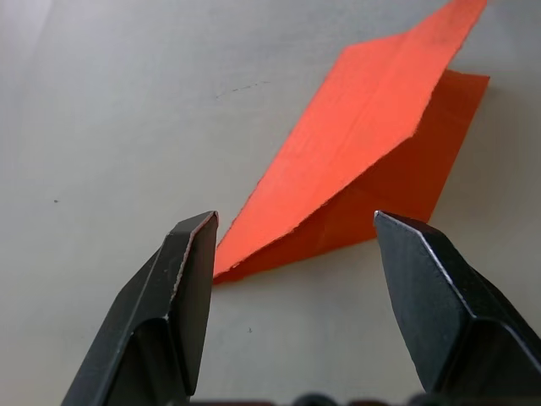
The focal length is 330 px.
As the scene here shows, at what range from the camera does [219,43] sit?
20.3 cm

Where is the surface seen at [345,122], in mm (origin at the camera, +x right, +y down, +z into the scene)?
(34, -36, 150)

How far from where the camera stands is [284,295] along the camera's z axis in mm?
127

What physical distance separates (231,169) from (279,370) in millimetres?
89

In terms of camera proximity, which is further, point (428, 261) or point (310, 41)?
point (310, 41)

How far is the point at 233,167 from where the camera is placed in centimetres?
16.0

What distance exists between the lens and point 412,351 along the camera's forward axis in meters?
0.076

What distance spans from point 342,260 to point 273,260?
0.027 meters

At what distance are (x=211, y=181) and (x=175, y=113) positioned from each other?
0.174 ft

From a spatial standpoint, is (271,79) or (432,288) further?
(271,79)

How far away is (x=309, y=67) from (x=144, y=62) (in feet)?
0.351

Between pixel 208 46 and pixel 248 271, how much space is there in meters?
0.146

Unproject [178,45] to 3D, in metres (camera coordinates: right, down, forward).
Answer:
(-0.058, -0.100, 0.210)

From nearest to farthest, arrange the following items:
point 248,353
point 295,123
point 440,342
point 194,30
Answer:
point 440,342 → point 248,353 → point 295,123 → point 194,30

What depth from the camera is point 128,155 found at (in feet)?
0.581

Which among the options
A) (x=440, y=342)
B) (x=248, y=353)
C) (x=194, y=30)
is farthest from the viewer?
(x=194, y=30)

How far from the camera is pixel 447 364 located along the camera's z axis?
0.063 meters

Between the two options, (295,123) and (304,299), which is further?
(295,123)

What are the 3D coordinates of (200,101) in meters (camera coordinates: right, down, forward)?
(-0.038, -0.056, 0.184)

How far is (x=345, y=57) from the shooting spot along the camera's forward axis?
0.580 ft

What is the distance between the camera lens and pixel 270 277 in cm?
13.1

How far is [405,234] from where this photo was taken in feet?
0.267
